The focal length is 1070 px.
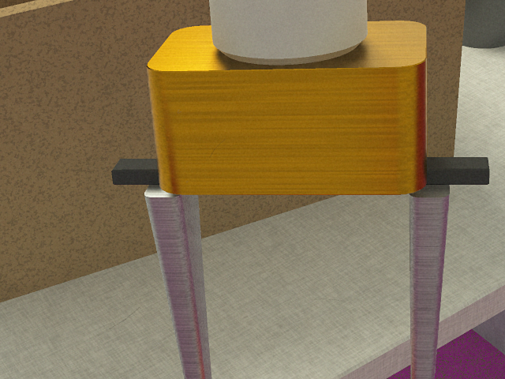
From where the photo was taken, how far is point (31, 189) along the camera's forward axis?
73.6cm

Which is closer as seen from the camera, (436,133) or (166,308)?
(166,308)

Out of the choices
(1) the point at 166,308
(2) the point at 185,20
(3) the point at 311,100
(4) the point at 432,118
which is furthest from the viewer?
(4) the point at 432,118

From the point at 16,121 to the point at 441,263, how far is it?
0.403 m

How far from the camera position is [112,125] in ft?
2.413

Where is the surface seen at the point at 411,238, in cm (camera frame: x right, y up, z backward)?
(5.5, -1.7, -37.0)

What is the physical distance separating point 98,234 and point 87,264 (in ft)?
0.086

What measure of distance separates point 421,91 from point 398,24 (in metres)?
0.047

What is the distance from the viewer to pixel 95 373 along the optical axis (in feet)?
2.345

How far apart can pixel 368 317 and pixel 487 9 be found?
15.80 inches

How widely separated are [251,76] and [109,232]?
462 millimetres

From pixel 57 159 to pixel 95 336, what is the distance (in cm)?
12.6

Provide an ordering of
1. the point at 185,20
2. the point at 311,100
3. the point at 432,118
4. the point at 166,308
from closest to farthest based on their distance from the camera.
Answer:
the point at 311,100
the point at 185,20
the point at 166,308
the point at 432,118

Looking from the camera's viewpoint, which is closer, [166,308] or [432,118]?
[166,308]

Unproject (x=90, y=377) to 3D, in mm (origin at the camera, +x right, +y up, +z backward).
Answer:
(-108, -126, -712)

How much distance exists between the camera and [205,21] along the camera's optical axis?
0.722m

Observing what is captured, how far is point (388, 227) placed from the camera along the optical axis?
2.707ft

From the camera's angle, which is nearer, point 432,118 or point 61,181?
point 61,181

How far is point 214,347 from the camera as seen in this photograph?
2.394 feet

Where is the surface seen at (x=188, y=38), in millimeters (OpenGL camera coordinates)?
(-22, 53, -378)

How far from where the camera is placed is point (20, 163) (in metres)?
0.721

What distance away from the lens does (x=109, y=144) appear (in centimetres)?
74.3

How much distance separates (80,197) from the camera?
2.482 ft
